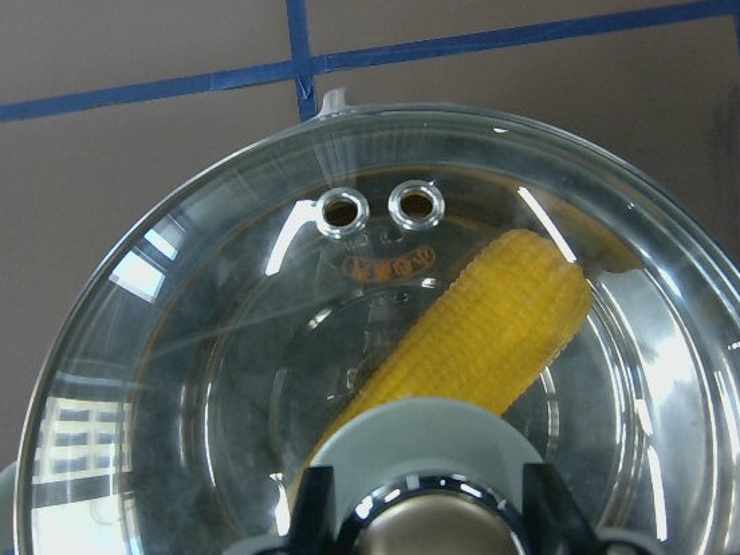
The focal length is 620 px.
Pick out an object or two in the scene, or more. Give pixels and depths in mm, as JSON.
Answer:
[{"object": "corn", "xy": [487, 335], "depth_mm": 234}, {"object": "lid", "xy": [219, 350], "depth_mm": 263}]

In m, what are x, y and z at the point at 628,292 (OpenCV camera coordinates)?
(0.098, 0.006, 0.232)

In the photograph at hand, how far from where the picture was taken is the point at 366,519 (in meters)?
0.137

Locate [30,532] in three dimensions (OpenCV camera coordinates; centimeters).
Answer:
(-10.4, 7.8, 19.3)

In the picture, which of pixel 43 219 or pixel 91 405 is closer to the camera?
pixel 91 405

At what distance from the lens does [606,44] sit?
331mm

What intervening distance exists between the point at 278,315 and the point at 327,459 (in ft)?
0.418

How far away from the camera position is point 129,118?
338 millimetres

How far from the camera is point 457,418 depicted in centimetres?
16.1

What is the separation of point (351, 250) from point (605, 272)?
105mm

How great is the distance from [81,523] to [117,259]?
3.48 inches

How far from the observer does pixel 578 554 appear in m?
0.116

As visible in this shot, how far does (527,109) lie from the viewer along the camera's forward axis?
33.1 centimetres

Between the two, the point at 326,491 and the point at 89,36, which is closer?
the point at 326,491

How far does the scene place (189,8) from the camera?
0.339 meters

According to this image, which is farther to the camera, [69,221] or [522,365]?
[69,221]

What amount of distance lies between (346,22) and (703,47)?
195mm

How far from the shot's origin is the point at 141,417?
232mm
